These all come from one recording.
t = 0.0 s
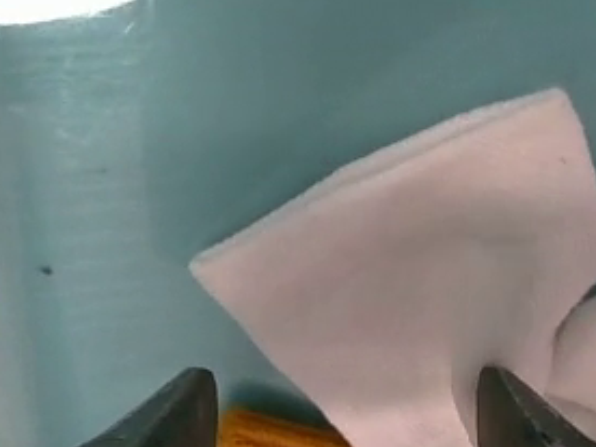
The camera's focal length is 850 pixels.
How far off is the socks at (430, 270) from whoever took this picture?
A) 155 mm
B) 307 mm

A

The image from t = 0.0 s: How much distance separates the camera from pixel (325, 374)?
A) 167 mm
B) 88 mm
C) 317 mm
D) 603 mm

A

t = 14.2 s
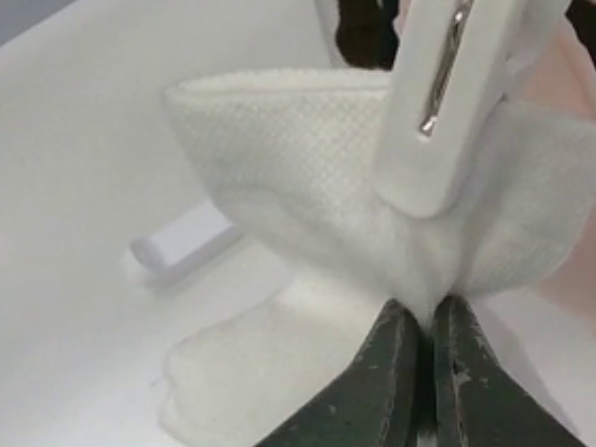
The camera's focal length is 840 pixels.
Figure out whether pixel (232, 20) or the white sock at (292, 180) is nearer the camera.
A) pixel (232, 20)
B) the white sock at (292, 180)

B

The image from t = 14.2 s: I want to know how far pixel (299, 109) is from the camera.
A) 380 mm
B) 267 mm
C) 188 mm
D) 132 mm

D

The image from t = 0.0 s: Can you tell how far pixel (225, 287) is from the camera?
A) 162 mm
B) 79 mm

A

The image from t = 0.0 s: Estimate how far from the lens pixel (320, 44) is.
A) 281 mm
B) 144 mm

B

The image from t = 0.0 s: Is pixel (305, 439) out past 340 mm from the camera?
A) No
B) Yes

A

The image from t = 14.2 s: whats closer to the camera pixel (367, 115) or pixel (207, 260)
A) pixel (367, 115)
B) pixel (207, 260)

A

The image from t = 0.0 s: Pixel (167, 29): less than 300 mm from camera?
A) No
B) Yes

B

